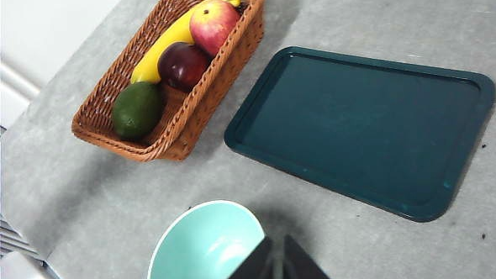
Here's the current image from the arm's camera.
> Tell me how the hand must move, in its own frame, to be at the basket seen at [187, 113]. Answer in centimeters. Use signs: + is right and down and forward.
[-10.2, 3.9, 32.5]
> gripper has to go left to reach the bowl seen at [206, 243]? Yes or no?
Yes
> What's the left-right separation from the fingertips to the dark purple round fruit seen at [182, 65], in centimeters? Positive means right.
-12.1
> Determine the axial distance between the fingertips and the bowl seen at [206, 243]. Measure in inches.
8.9
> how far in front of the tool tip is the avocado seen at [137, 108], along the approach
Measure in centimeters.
37.6
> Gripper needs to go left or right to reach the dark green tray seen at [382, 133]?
right
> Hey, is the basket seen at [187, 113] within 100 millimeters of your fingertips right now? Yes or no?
No
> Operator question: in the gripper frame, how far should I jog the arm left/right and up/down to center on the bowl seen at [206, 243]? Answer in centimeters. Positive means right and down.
[-7.1, 15.0]
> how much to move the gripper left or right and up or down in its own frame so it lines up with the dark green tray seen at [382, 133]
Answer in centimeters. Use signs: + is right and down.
[10.8, 4.5]
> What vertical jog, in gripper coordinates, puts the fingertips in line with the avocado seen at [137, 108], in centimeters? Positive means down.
4.6
